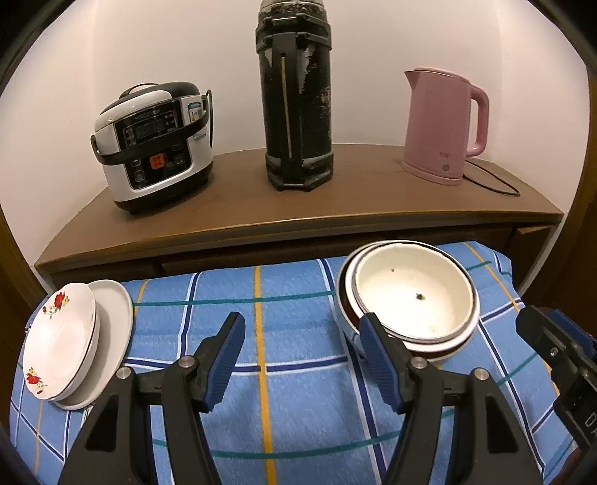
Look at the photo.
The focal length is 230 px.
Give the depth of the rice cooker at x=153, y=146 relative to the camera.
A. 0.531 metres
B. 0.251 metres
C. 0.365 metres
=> B
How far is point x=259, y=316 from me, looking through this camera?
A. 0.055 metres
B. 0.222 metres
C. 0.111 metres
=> B
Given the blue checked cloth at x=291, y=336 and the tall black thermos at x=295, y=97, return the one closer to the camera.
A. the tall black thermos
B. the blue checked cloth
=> B
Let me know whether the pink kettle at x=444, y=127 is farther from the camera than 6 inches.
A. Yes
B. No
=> A
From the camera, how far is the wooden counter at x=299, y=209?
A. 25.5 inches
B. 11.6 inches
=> B
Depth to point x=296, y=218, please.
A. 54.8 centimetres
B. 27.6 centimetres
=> B
